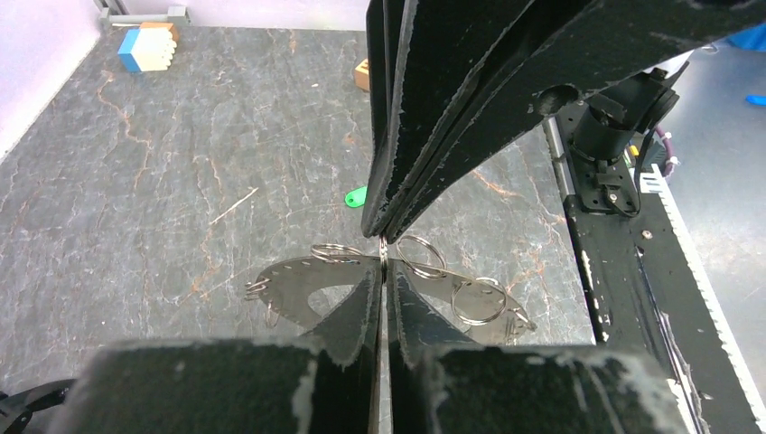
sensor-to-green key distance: 18.2 inches
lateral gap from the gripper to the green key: left by 1.5 inches
